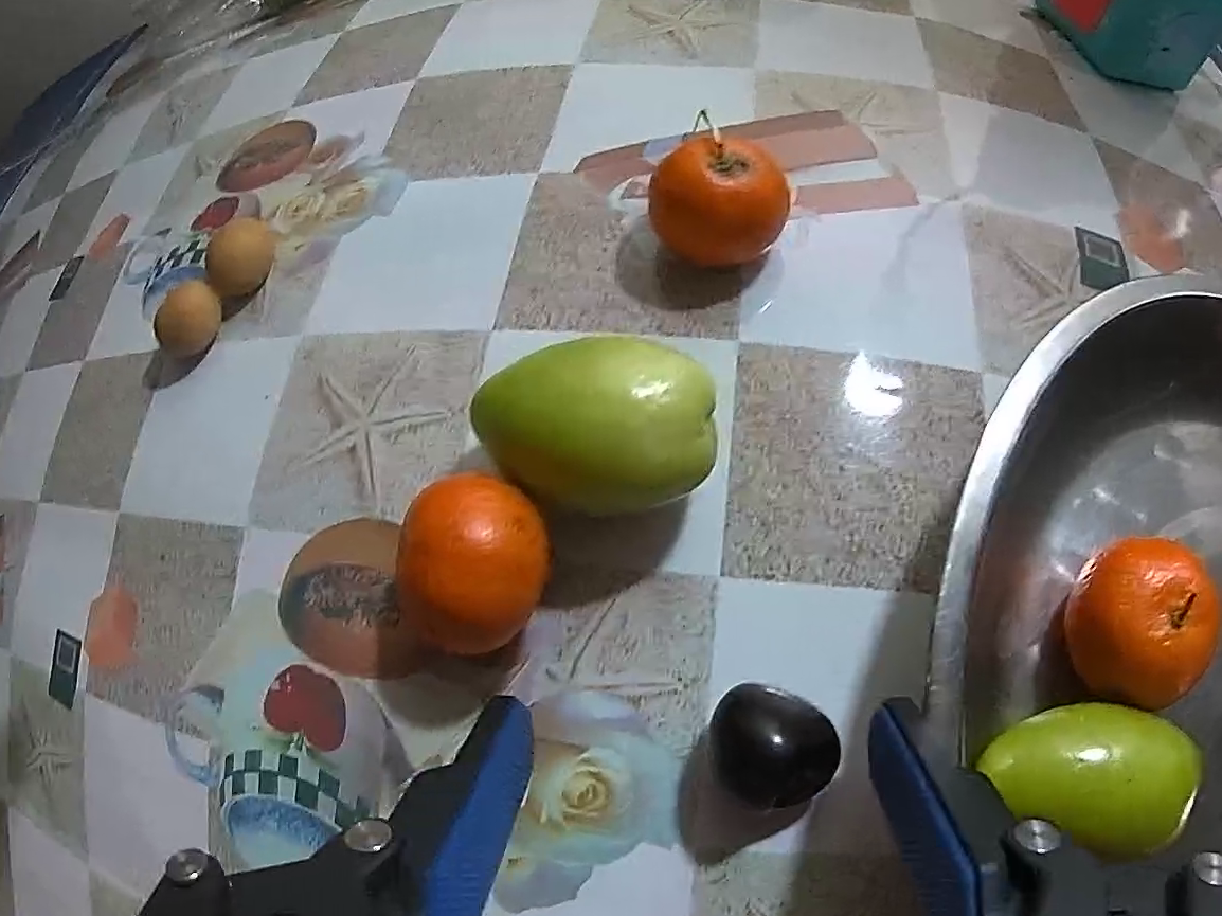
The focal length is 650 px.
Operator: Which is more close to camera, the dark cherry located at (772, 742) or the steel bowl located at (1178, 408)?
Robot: The dark cherry.
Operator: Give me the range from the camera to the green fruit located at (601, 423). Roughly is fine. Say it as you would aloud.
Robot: Five inches.
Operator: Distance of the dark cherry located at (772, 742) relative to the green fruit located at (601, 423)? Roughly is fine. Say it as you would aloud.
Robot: Three inches.
